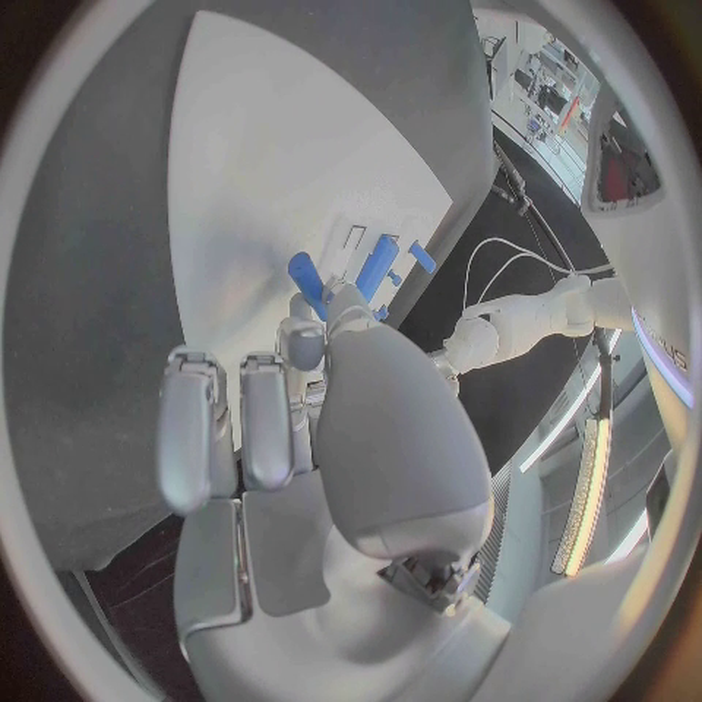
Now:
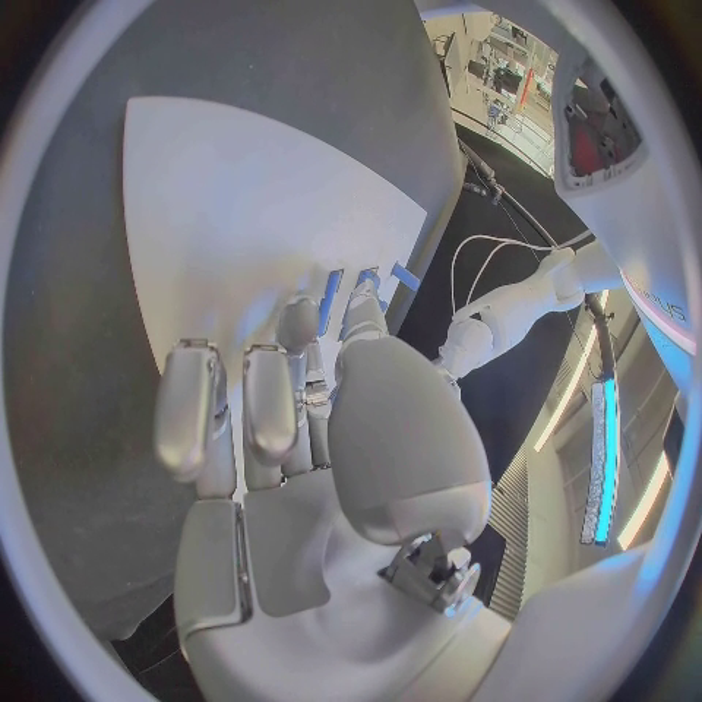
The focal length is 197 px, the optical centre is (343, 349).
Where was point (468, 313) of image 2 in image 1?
[478, 312]
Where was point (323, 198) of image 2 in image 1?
[359, 155]
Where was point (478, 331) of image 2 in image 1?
[486, 332]
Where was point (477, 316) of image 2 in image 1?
[486, 317]
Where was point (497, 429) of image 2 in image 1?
[488, 435]
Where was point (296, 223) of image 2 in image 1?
[330, 170]
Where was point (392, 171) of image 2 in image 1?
[426, 149]
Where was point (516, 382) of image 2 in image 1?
[514, 395]
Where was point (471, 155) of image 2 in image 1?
[504, 160]
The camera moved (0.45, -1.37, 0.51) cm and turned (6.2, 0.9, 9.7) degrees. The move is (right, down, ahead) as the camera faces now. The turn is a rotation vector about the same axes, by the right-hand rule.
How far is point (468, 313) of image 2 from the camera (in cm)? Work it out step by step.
Same point in image 1: (478, 312)
Lens distortion: too large to triangulate
Estimated depth: about 38.9 cm
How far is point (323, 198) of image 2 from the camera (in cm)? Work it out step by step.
Same point in image 1: (359, 155)
Lens distortion: too large to triangulate
Estimated depth: about 11.1 cm
